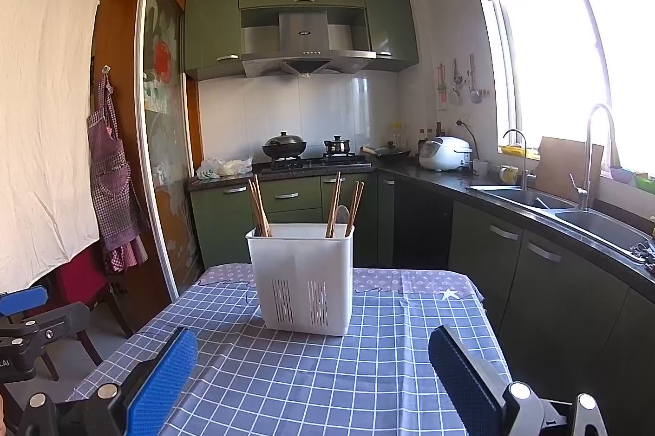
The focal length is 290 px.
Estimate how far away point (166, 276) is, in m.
1.328
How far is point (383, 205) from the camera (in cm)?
184.5
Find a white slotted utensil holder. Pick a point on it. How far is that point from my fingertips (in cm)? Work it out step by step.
Where the fingertips would meet: pixel (311, 331), depth ~ 12.9 cm
White slotted utensil holder: pixel (305, 278), depth ~ 38.5 cm
Ahead = object depth - fingertip depth = 38.5 - 12.9 = 25.6 cm
Right of the fingertips ~ -0.6 cm
Down from the fingertips ~ -0.3 cm
Total distance = sqrt(ahead**2 + right**2 + down**2) = sqrt(25.6**2 + (-0.6)**2 + (-0.3)**2) = 25.6 cm
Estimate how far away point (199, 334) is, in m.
0.439
